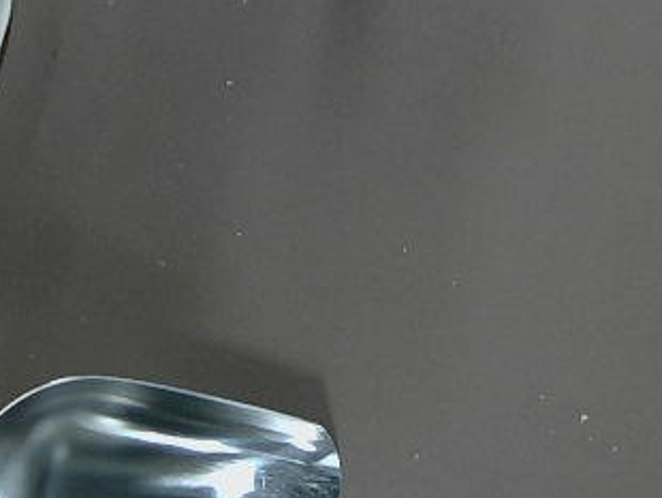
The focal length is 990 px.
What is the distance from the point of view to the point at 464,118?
41.9cm

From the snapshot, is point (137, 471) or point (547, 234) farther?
point (547, 234)

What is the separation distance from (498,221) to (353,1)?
0.11 meters

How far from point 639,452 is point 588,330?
5.3 cm

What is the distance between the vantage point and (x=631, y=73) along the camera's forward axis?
1.396ft

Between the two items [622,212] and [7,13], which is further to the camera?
[622,212]

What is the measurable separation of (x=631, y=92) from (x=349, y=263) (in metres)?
0.14

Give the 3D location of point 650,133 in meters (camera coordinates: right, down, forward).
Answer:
(0.136, -0.050, 0.426)

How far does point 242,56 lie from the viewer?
16.22 inches

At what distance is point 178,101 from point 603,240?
18.8cm

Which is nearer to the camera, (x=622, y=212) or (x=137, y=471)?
(x=137, y=471)

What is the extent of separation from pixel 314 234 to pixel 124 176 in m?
0.08

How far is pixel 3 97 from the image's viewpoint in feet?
1.32

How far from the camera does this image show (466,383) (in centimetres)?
41.7

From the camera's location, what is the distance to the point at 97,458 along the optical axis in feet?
1.26

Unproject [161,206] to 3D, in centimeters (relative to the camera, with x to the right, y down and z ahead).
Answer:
(-7.1, -1.8, 40.8)

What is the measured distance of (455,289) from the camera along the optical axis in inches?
16.43

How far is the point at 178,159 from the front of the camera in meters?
0.41

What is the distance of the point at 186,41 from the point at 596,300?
20.3cm

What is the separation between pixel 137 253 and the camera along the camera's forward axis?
0.41 metres

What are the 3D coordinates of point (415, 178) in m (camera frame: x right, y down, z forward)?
(0.035, -0.030, 0.417)
